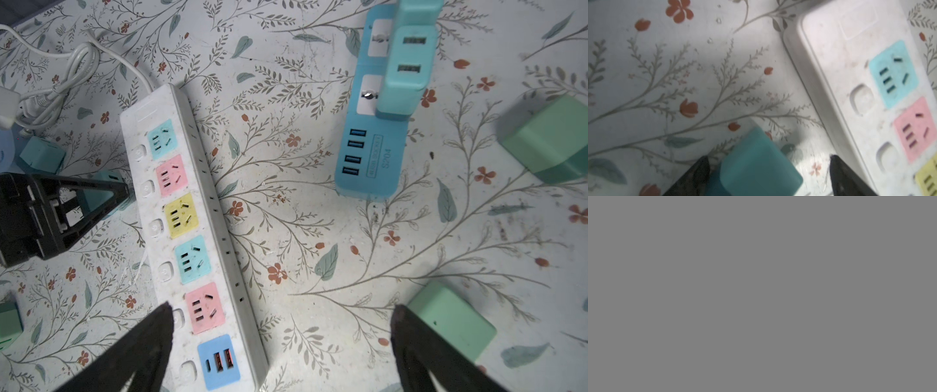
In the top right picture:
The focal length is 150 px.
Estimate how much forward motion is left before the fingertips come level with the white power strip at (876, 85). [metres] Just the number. 0.022
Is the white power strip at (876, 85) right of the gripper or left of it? right
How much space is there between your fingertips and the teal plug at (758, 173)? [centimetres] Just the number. 1.4
